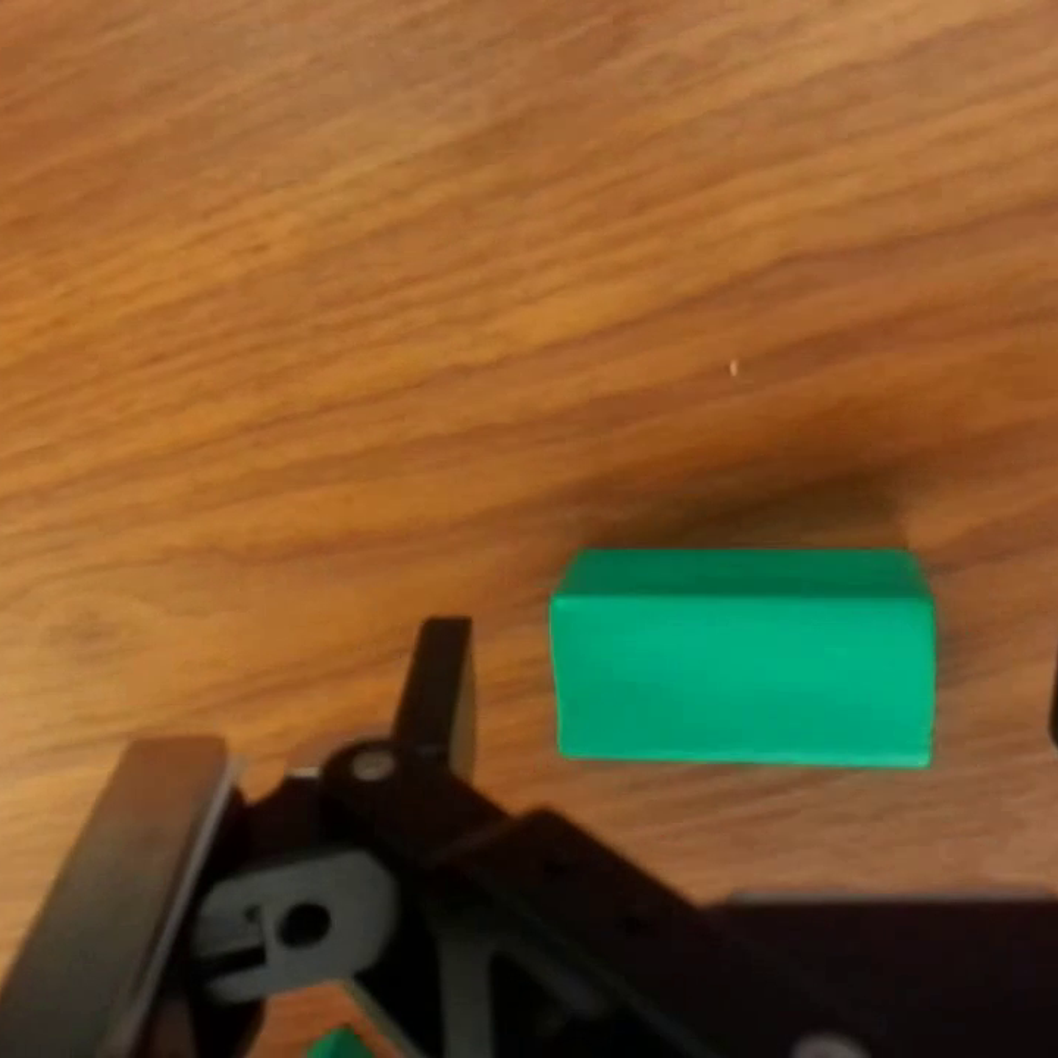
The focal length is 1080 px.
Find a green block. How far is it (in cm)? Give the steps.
Location: (742, 676)
Opposite edges: (551, 659), (935, 659)
Apparent size = 935 − 551 = 384 px
True size ≈ 5.9 cm
Distance from the camera = focal length × true size ÷ apparent size = 1080 × 5.9 ÷ 384 = 16.6 cm
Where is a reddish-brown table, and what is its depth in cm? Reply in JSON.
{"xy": [238, 294], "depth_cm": 19.9}
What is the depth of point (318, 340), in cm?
19.9
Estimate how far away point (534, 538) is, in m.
0.203
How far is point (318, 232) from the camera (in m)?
0.193
